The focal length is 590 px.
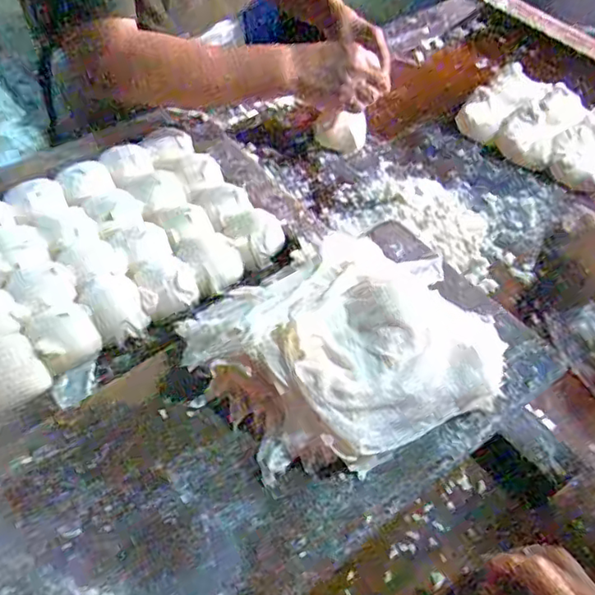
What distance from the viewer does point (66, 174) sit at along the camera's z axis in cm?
67.1

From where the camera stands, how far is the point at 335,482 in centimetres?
44.9

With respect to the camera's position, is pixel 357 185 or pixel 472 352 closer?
pixel 472 352

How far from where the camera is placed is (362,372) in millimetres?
455

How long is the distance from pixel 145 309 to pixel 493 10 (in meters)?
0.83

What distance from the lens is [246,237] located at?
63.3 cm

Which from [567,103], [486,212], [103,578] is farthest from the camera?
[567,103]

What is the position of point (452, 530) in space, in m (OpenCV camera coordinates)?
(0.132, 0.198, 0.500)

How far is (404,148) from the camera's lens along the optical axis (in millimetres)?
802

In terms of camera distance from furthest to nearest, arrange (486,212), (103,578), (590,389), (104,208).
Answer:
(486,212)
(104,208)
(590,389)
(103,578)

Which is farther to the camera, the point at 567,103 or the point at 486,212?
the point at 567,103

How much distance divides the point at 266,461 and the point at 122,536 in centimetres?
11.6

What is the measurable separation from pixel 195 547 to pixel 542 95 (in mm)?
764

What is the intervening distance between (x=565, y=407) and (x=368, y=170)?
1.240ft

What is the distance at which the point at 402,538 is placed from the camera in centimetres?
48.6

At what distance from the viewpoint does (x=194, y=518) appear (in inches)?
16.92

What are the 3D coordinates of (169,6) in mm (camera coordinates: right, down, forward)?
(-160, -365, 737)

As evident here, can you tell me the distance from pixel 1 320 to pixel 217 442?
0.25 metres

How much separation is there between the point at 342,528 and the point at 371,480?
1.67 inches

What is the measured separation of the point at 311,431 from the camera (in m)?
0.45

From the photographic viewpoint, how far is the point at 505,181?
30.30 inches

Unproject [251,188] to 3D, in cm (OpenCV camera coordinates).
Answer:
(-5.4, -12.9, 69.7)
